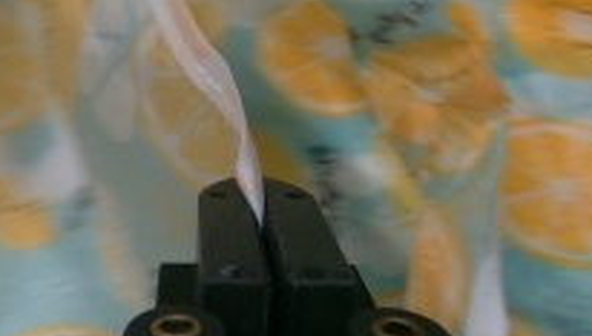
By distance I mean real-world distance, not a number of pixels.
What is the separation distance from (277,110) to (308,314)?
0.366 feet

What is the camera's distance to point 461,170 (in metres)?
0.186

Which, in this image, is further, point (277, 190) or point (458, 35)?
point (458, 35)

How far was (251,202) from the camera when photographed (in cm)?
10.0

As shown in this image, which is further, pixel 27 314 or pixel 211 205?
pixel 27 314

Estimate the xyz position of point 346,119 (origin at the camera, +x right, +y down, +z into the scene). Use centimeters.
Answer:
(1.3, -1.4, 18.4)

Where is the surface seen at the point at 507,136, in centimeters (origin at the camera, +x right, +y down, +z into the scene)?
(6.0, -0.9, 19.6)

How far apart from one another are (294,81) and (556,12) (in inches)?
3.96

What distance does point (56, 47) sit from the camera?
0.179m

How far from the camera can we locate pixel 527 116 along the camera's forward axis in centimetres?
20.3

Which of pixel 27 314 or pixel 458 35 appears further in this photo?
pixel 458 35

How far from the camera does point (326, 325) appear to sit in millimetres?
77

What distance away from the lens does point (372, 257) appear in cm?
17.0

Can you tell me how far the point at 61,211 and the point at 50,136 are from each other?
23mm

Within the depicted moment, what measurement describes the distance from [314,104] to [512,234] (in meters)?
0.064

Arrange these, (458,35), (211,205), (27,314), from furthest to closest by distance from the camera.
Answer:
(458,35) > (27,314) > (211,205)

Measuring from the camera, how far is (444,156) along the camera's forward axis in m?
0.189

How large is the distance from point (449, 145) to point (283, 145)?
4.9 cm

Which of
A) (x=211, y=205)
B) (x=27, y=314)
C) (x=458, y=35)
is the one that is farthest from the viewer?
(x=458, y=35)

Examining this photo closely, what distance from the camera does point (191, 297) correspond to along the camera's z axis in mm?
83

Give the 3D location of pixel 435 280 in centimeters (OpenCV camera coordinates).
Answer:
(3.4, 2.9, 16.7)

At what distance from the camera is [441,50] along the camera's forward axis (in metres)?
0.201
